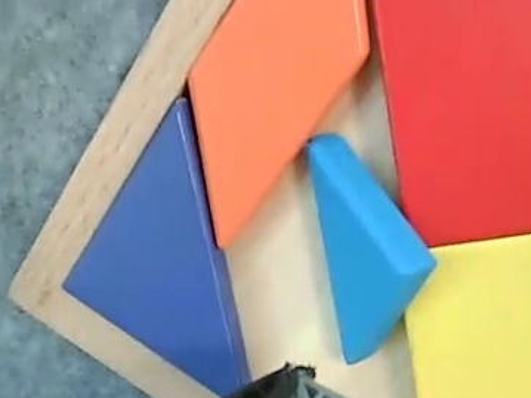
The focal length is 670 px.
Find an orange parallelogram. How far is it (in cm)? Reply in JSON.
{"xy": [280, 70], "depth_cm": 12.3}
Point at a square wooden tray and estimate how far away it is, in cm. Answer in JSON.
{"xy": [144, 105], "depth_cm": 13.0}
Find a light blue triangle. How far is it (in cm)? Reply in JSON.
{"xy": [361, 247], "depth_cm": 12.5}
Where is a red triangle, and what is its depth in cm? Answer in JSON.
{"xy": [524, 93], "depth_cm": 12.0}
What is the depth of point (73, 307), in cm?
14.6
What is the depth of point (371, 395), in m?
0.151
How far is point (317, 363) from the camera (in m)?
0.150
